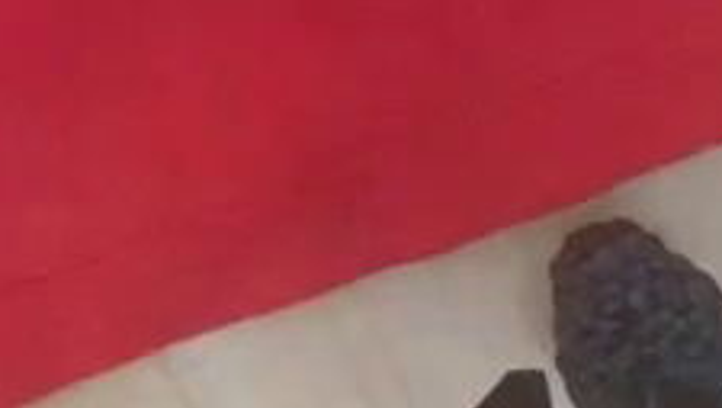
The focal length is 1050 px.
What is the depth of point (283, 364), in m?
0.130
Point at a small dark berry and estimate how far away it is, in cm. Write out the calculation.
Location: (646, 326)
Endpoints: (552, 358), (721, 286)
Size in pixels = sqrt((721 - 552)^2 + (358 - 286)^2) = 184 px
True size ≈ 2.2 cm
Depth = focal length * true size / size in pixels = 1050 * 2.2 / 184 = 12.6 cm
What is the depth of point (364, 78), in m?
0.120
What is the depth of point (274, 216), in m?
0.123
